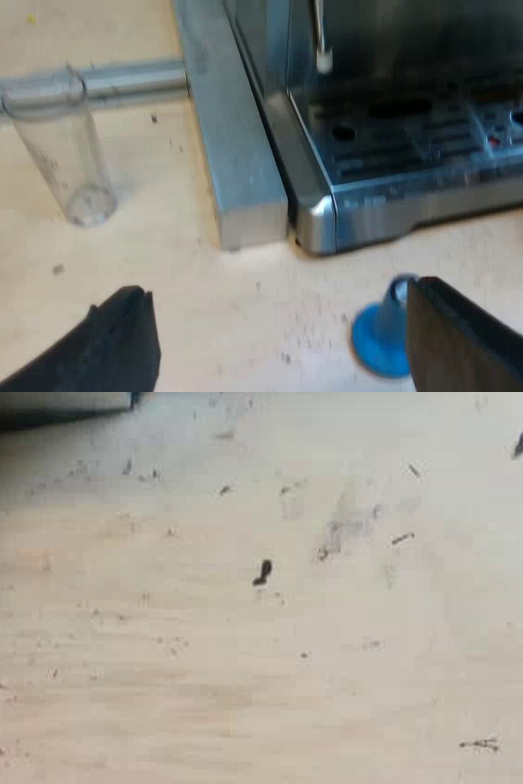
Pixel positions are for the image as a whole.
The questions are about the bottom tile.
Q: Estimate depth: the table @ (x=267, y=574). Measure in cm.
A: 43cm
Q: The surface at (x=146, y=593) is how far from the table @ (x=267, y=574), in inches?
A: 2in
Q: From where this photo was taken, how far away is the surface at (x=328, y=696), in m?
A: 0.39m
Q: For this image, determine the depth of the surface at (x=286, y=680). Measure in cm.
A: 39cm
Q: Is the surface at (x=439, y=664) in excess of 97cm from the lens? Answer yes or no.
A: No
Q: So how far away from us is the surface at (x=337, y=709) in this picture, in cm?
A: 38cm
